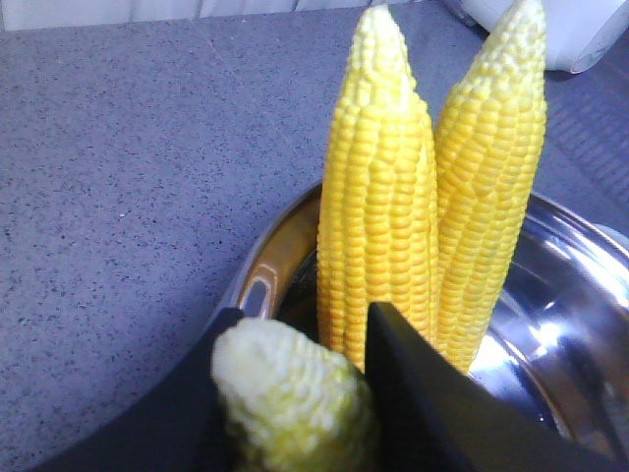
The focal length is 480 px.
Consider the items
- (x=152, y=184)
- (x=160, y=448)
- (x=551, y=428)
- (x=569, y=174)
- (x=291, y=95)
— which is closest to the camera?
(x=160, y=448)

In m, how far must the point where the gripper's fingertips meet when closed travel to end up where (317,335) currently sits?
0.08

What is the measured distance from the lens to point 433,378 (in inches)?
3.24

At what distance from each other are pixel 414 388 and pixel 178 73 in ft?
1.34

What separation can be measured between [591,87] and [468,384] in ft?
2.63

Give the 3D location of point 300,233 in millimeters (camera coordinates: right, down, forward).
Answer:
(-1, 7, 192)

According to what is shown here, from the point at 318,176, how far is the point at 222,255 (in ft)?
0.41

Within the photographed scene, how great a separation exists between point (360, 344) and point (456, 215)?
2.58 inches

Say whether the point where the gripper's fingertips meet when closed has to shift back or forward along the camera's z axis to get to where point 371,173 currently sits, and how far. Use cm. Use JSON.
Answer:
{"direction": "forward", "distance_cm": 4.9}

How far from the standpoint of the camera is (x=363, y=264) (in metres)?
0.18

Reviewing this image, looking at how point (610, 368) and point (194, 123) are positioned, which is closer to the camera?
point (610, 368)

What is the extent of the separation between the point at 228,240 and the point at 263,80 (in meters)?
0.20

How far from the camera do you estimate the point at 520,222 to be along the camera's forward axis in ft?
0.68

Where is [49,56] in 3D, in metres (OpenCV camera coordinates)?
(-0.203, -0.127, 0.394)

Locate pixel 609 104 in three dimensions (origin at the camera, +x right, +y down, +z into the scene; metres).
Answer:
(0.449, -0.162, 0.720)

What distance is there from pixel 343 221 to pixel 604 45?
66.2cm

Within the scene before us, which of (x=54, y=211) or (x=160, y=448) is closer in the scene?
(x=160, y=448)

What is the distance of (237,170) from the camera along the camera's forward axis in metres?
0.39

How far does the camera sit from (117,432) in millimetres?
69

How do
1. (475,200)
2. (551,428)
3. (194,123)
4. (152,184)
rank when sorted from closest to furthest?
1. (475,200)
2. (551,428)
3. (152,184)
4. (194,123)

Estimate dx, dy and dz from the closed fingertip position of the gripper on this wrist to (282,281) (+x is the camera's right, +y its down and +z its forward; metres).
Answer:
(-0.008, -0.005, 0.064)

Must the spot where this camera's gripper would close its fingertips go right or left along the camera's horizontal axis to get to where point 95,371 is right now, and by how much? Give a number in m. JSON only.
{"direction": "left", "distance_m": 0.110}

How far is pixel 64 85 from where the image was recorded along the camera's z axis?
0.38 metres

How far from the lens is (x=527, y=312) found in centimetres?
27.8

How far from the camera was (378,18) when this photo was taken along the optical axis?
169 mm

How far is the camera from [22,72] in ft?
1.23
